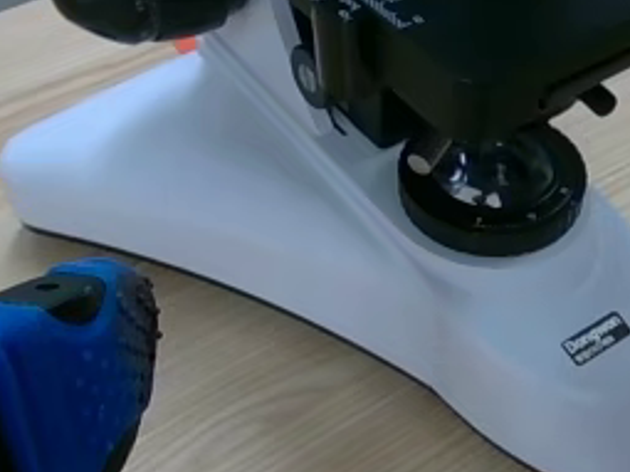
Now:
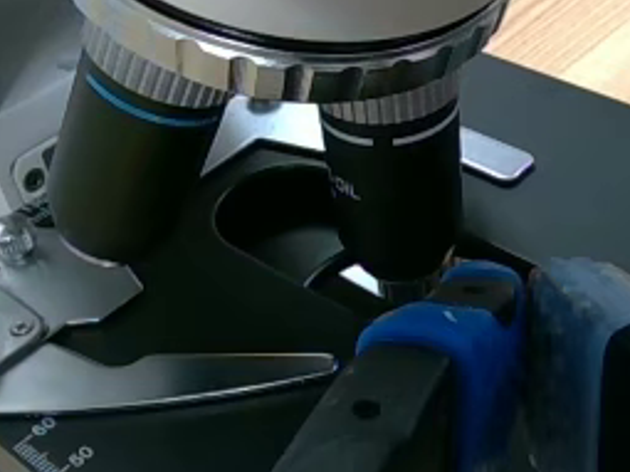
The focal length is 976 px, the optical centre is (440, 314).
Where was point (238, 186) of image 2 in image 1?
out of view
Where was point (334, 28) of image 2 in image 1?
out of view
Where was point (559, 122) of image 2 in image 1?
out of view
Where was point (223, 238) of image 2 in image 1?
out of view
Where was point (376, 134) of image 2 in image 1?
out of view
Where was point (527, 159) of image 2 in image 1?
out of view
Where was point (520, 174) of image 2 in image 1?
out of view
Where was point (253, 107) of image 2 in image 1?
out of view
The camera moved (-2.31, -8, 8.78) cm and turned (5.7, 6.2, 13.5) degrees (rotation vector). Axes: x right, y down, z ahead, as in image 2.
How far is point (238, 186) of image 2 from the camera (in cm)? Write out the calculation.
Same point in image 1: out of view, so can't triangulate
Estimated depth ≈ 19.8 cm
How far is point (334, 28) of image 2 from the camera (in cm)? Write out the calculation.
Same point in image 1: out of view, so can't triangulate
Estimated depth ≈ 11.6 cm
